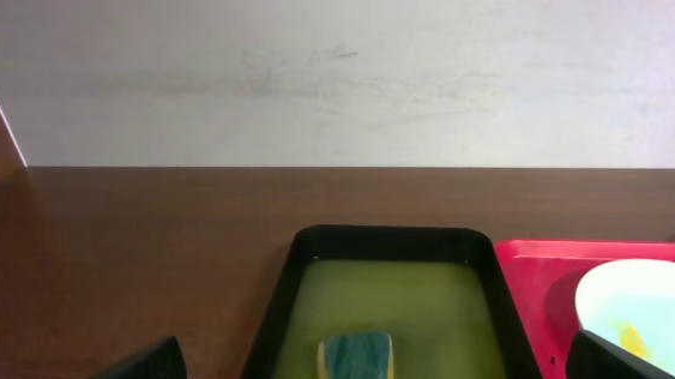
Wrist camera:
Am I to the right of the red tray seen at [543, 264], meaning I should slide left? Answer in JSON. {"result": false}
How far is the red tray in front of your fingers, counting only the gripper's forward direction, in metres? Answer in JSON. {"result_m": 0.271}
